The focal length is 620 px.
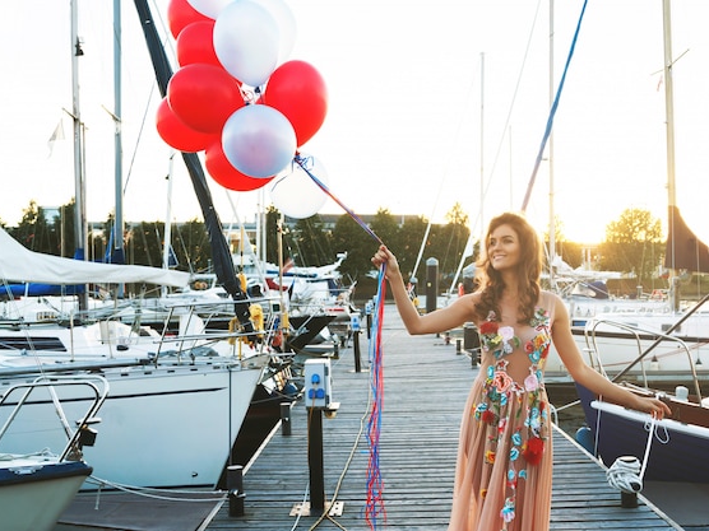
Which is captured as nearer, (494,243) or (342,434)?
(494,243)

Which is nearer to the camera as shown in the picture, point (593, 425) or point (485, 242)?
point (485, 242)

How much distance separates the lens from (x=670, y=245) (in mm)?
8353

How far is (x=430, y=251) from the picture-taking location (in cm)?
5725

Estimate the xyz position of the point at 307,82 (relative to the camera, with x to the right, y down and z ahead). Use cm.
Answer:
(-29, -112, 382)

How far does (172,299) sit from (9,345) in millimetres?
3724

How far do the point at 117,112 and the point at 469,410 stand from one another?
13.0 m

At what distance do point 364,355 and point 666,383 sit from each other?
243 inches

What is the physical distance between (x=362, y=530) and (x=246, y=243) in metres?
10.7

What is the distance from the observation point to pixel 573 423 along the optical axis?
11.2m

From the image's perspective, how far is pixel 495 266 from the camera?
105 inches

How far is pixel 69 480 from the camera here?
170 inches

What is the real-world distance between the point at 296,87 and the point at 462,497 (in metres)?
2.49

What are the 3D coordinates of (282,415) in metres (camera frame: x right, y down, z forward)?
(-0.81, 1.69, 7.02)

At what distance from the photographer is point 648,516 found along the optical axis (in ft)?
14.3

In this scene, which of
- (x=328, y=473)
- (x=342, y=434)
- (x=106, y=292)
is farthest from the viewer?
(x=106, y=292)

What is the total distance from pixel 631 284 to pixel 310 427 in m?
55.9

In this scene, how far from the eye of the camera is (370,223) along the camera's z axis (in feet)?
204

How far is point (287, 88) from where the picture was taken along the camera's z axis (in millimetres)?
3778

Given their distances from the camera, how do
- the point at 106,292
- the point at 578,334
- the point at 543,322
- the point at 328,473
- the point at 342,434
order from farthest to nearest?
the point at 106,292 → the point at 578,334 → the point at 342,434 → the point at 328,473 → the point at 543,322

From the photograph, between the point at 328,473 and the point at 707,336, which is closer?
the point at 328,473

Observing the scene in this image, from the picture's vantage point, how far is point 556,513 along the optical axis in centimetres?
451

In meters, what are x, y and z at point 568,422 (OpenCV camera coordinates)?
(3.85, 2.83, 11.27)
